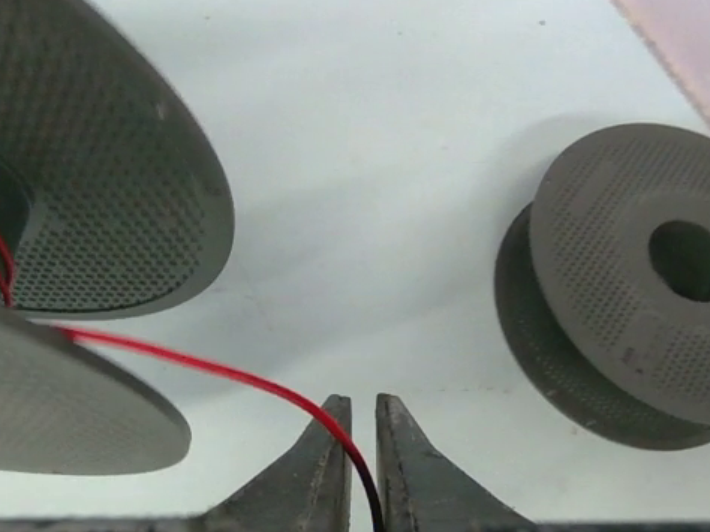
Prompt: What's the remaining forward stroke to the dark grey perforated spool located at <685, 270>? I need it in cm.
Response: 19.8cm

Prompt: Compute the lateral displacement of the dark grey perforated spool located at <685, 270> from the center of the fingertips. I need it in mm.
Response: right by 196mm

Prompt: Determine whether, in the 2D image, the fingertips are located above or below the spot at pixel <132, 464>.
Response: above

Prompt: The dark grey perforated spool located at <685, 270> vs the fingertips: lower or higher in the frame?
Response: higher

